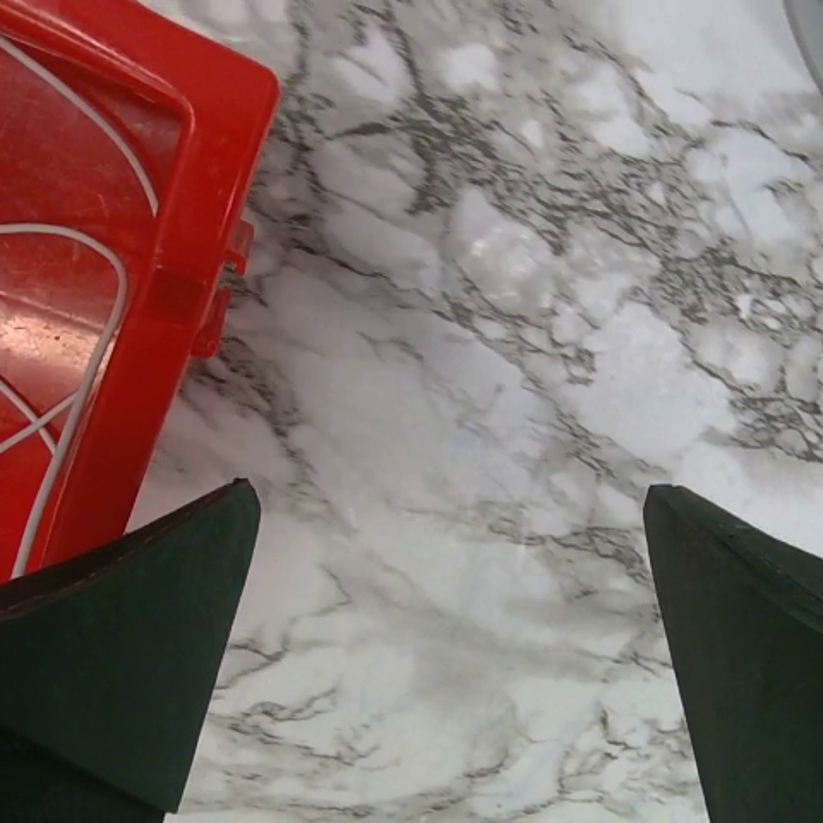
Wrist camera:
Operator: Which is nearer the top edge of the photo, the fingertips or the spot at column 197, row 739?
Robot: the fingertips
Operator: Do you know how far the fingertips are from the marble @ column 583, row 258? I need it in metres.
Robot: about 0.088 metres
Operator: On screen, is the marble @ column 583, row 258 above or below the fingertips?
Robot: above
